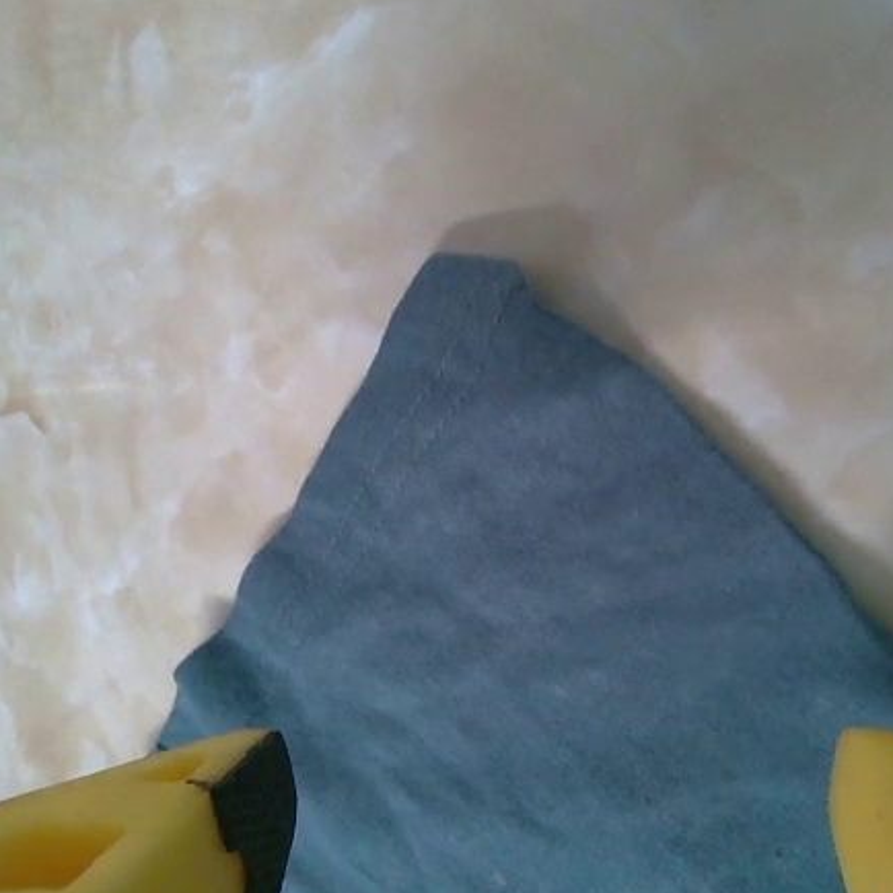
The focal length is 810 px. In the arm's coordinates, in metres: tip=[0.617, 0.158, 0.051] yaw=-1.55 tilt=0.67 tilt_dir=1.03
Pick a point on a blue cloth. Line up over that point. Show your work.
Blue cloth: at (562, 671)
Spot straight below the gripper: (682, 678)
Offset right in the picture ≈ -0.021 m
Offset up in the picture ≈ -0.003 m
Picture right, in the arm's axes = (cos(yaw), sin(yaw)) = (cos(-1.55), sin(-1.55)) = (0.021, -1.000)
Picture up, in the arm's axes = (-sin(yaw), cos(yaw)) = (1.000, 0.021)
Move = offset right * picture right + offset up * picture up = -0.021 * (0.021, -1.000) + (-0.003) * (1.000, 0.021) = (-0.003, 0.021) m
Target = tip + move = (0.617, 0.158) + (-0.003, 0.021) = (0.614, 0.179) m
Length of the move = sqrt((-0.003)^2 + 0.021^2) = 0.021 m
Already lined up (within 0.02 m)? 0.021 >= 0.02, so no
